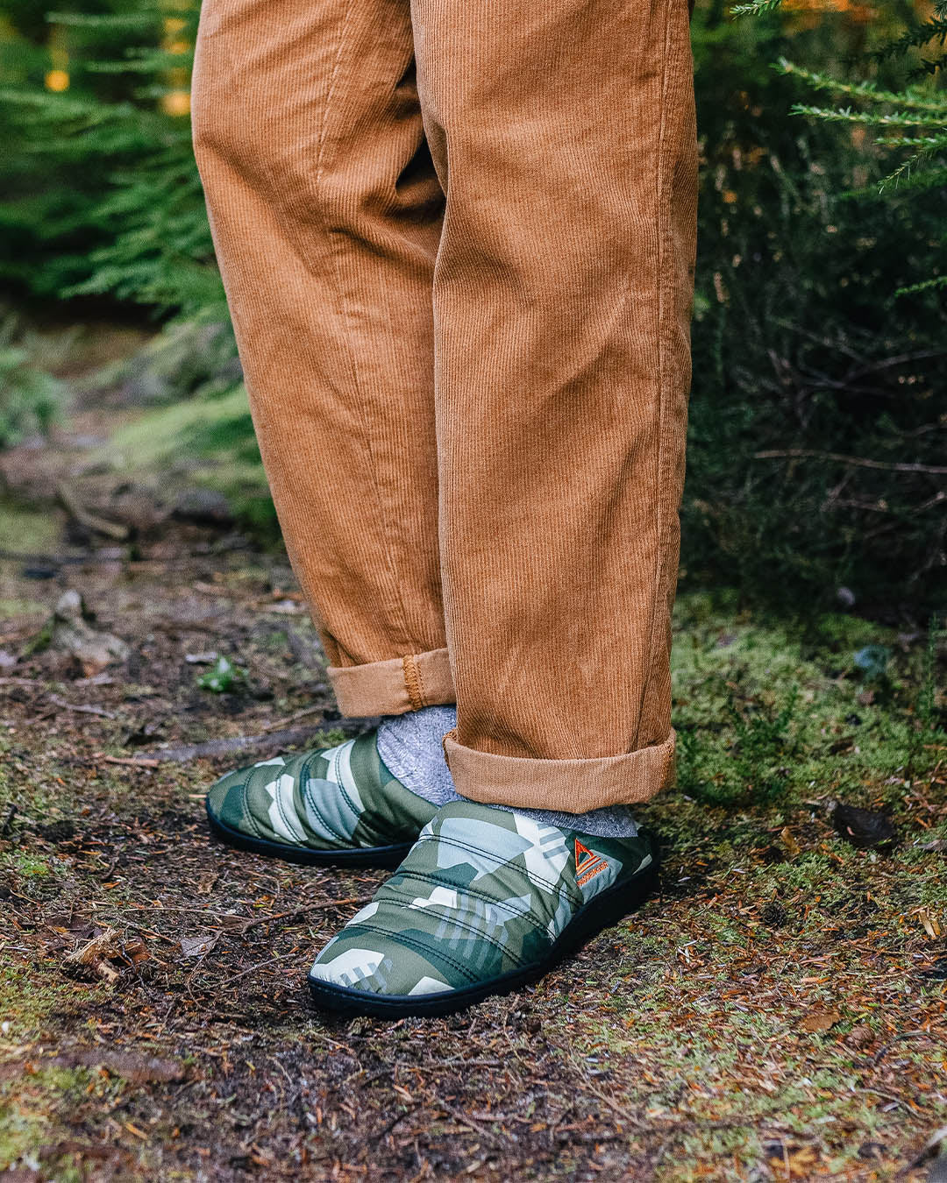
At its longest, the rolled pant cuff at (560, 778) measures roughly 7in.
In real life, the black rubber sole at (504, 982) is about 11in long.
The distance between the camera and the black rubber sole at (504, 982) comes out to 46in.
